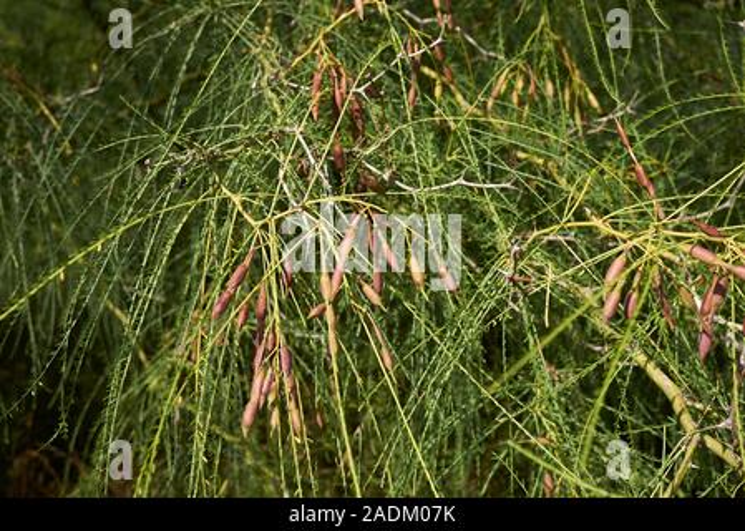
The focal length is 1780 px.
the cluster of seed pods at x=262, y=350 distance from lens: 1.55 m
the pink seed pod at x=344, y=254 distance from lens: 1.51 m
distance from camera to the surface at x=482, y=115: 2.01 m
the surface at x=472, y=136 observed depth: 1.90 m
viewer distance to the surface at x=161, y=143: 1.82 m
